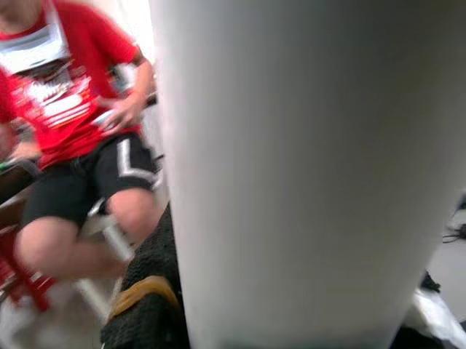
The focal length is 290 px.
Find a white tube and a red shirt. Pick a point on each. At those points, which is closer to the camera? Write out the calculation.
White tube: pixel (314, 123), depth: about 4.4 cm
Red shirt: pixel (60, 110), depth: about 91.2 cm
Comparison: 4.4 < 91.2
Answer: white tube
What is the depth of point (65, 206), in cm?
82.5
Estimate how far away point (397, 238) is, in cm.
5.3
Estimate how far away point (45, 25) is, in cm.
86.6
